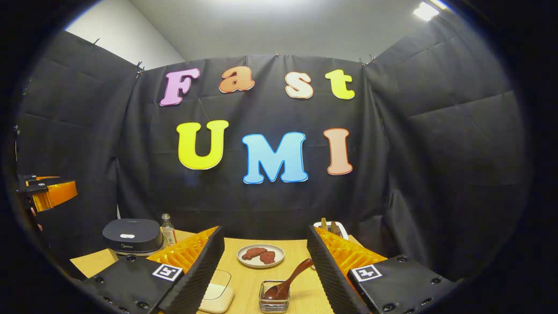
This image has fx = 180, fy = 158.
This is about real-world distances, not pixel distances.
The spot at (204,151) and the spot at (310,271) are 88 cm apart.
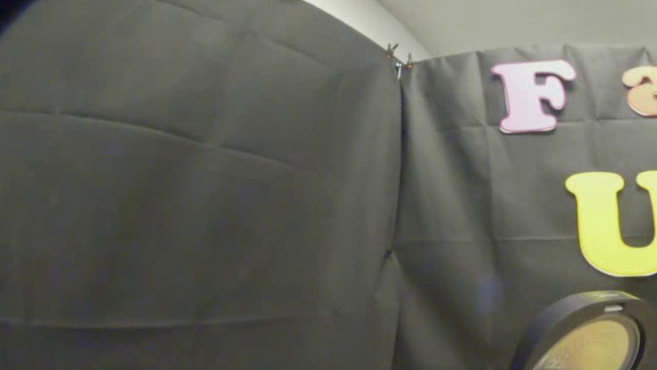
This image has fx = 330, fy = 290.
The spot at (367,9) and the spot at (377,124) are 167 cm apart.
